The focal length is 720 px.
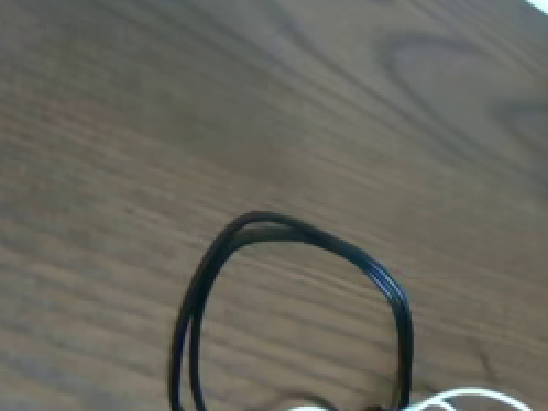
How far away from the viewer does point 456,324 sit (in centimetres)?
44.8

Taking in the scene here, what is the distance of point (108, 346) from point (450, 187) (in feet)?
0.790

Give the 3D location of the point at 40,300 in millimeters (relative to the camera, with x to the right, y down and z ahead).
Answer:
(-101, 43, 339)

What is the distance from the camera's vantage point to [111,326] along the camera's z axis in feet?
1.149

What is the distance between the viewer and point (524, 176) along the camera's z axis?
1.667 ft

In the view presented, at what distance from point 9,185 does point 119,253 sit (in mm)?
55

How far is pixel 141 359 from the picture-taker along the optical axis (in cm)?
35.3

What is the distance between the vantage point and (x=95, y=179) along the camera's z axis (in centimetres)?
36.3

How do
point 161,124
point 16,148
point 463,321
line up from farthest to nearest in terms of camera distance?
point 463,321 → point 161,124 → point 16,148

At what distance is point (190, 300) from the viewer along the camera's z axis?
0.370 metres

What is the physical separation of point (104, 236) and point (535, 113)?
33.5 cm

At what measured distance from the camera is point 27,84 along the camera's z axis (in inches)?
14.14

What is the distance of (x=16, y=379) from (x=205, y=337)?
8.7 cm

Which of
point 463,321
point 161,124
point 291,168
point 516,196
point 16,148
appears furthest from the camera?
point 516,196

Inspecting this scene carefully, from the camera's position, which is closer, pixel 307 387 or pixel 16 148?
pixel 16 148

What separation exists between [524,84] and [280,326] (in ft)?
0.920

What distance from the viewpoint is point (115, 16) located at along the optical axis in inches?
15.23

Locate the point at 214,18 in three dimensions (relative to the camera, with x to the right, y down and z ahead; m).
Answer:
(-0.030, -0.101, 0.413)

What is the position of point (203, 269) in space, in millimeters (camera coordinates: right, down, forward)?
(-34, 33, 377)

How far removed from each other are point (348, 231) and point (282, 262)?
0.161 ft

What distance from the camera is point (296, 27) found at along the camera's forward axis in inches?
17.22

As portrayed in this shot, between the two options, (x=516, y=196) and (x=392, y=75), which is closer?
(x=392, y=75)
